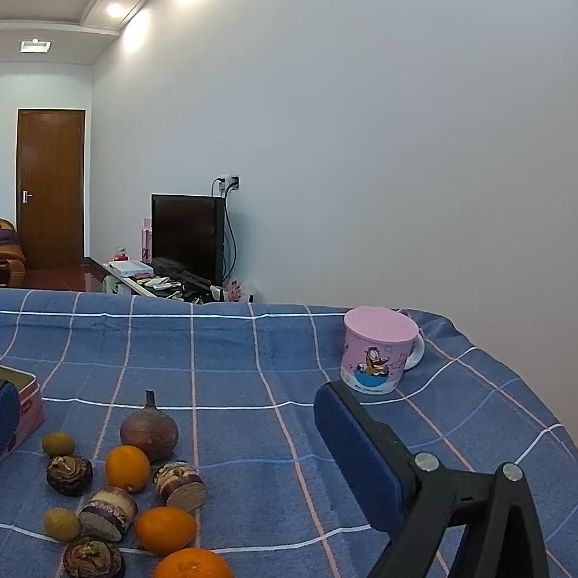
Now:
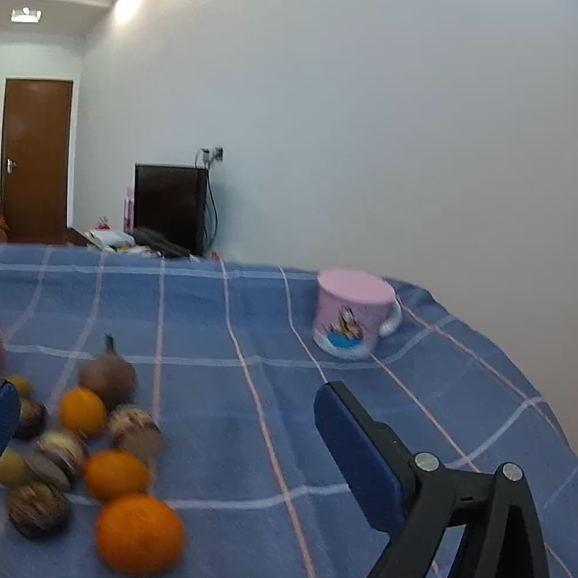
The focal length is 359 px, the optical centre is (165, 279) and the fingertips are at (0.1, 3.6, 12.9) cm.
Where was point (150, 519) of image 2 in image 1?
[202, 569]
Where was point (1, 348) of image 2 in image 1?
[39, 401]
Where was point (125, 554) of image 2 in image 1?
out of view
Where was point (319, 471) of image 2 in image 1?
[352, 513]
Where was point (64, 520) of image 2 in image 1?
[120, 573]
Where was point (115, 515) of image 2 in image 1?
[168, 566]
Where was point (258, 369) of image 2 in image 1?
[290, 414]
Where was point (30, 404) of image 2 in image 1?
[74, 459]
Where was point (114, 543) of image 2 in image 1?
out of view
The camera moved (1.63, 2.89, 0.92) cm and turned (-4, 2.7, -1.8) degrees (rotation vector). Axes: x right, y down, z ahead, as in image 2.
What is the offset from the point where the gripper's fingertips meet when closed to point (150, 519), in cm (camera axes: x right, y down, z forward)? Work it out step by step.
In image 1: (202, 569)
Lens distortion: too large to triangulate
Depth ≈ 14.8 cm
Right of the camera ≈ -0.8 cm
Down from the camera ≈ 11.8 cm
Offset = (right, down, depth) - fingertips = (-0.8, 11.8, 14.8) - (0.1, 3.6, 12.9) = (-0.9, 8.2, 1.9) cm
Between the fingers? no
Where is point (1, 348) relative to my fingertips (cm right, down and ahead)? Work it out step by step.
In image 1: (39, 401)
Lens distortion: too large to triangulate
Depth ≈ 32.1 cm
Right of the camera ≈ -16.1 cm
Down from the camera ≈ 6.7 cm
Offset = (right, down, depth) - fingertips = (-16.1, 6.7, 32.1) - (0.1, 3.6, 12.9) = (-16.2, 3.1, 19.2) cm
Between the fingers? no
